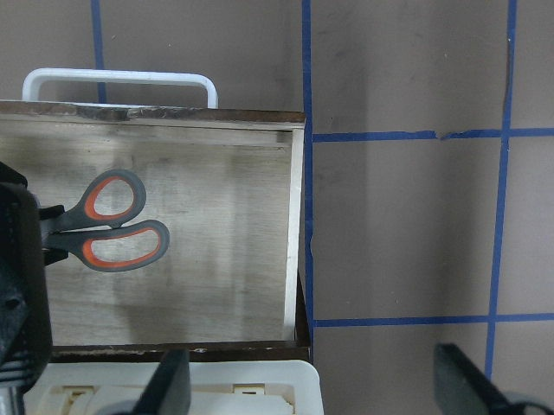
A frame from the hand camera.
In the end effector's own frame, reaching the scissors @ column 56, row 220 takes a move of 184 mm to the left, 33 mm up and 151 mm forward.
